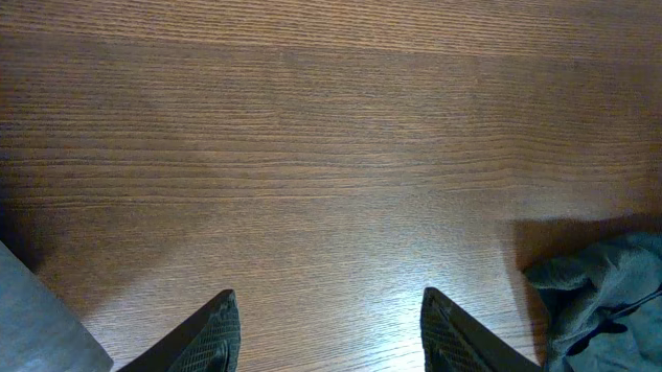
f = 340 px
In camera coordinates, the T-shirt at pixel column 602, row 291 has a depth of eleven inches.
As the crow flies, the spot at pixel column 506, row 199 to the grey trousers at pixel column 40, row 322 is twelve inches.
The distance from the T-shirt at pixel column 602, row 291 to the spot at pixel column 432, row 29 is ten inches.
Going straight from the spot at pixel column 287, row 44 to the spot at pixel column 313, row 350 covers nine inches.
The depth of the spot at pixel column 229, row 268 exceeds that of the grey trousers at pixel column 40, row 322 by four inches.
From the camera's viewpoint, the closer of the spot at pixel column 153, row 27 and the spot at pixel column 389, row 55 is the spot at pixel column 153, row 27.
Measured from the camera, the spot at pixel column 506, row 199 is eleven inches away.
